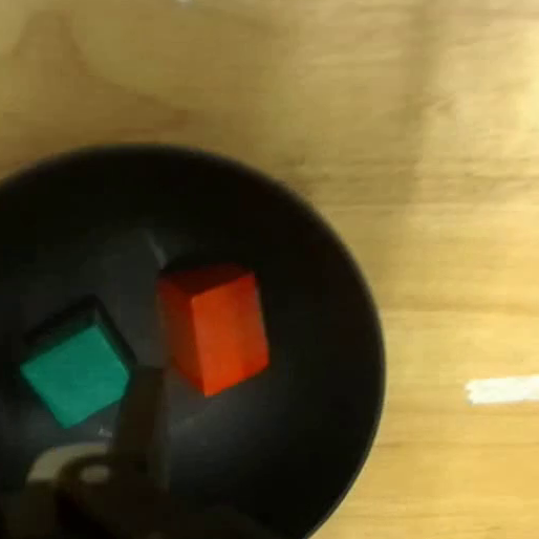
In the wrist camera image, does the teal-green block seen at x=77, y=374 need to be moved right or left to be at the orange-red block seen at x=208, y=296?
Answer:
right
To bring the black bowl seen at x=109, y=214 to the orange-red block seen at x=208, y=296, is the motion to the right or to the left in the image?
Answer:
right
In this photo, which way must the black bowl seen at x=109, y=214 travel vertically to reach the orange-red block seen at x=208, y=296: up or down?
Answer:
down
